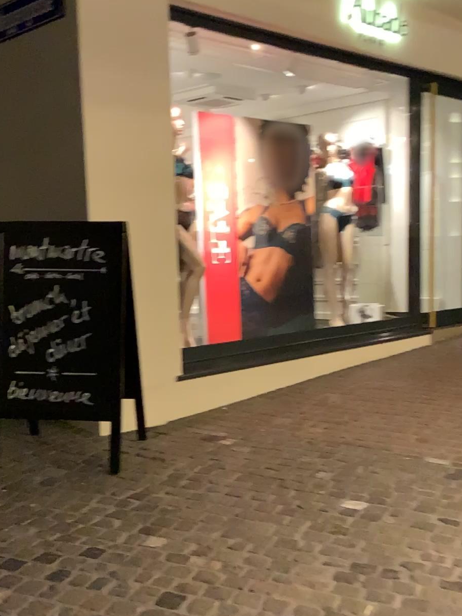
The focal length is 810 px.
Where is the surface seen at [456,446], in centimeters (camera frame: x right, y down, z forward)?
(119, 73, 425)

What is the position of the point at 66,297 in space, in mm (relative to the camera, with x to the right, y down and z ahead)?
(-812, -51, 3989)

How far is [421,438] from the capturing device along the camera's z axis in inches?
173

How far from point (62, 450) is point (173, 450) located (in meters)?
0.59

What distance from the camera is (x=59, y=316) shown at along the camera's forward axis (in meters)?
3.99

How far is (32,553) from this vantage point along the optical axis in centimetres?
300

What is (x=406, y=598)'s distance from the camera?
8.65ft

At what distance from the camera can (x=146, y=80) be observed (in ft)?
15.7

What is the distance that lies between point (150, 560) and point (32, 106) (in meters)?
2.95

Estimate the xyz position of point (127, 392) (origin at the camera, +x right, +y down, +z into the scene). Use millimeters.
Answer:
(-594, 489, 4617)

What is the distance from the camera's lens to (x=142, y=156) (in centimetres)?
478

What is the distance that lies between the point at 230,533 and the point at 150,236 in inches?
85.4

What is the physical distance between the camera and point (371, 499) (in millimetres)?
3506

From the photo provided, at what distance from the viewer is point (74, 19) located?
14.5 feet

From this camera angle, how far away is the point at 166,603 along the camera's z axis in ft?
8.62
